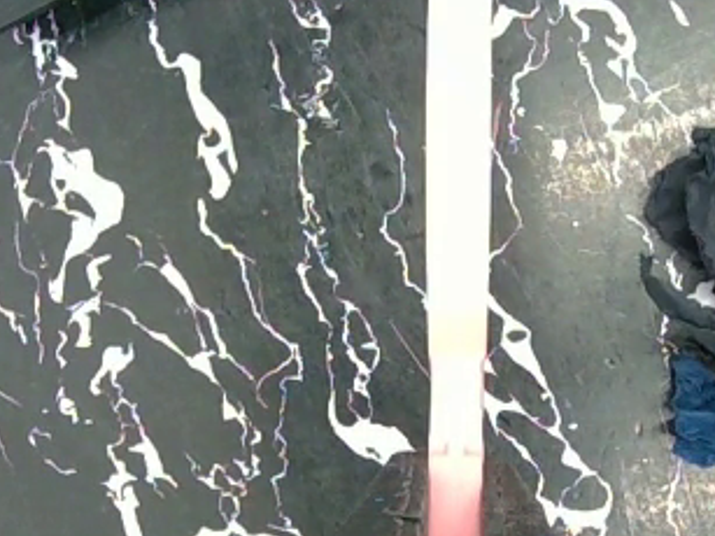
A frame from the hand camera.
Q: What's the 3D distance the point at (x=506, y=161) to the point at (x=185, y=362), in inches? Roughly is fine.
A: around 5 in
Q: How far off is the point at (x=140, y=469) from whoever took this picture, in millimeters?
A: around 350 mm
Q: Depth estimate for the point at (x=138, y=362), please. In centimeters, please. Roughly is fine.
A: around 35 cm
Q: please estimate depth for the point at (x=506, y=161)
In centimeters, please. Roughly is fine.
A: around 32 cm
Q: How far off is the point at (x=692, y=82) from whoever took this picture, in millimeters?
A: around 304 mm
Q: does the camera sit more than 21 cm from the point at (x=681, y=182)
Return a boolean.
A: true
